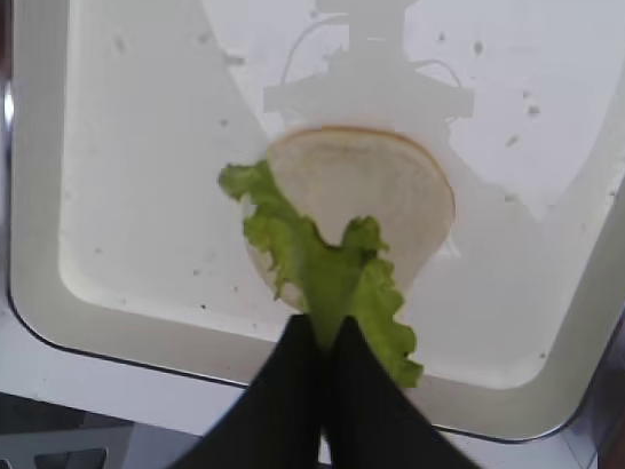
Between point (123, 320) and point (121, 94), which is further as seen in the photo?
point (123, 320)

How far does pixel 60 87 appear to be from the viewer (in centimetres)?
23.4

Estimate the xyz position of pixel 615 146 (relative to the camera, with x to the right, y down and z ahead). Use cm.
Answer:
(12.1, -3.5, 22.1)

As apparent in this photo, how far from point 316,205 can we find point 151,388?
5.43 inches

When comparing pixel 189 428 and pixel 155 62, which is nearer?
pixel 155 62

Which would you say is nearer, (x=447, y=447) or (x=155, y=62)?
(x=447, y=447)

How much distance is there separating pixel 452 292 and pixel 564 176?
0.07 metres

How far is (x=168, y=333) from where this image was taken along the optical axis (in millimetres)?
271

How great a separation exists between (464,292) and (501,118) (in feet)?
0.26

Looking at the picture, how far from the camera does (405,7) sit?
0.21 m

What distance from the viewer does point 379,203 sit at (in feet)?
0.75

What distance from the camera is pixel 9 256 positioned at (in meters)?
0.25

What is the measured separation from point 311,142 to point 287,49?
38mm

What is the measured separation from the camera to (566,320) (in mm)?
254

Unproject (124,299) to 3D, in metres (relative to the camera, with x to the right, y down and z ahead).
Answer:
(-0.090, 0.031, 0.274)

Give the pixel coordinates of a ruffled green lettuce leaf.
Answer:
(324, 272)

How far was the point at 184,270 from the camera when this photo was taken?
26.4cm

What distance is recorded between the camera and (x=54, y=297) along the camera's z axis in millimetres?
268
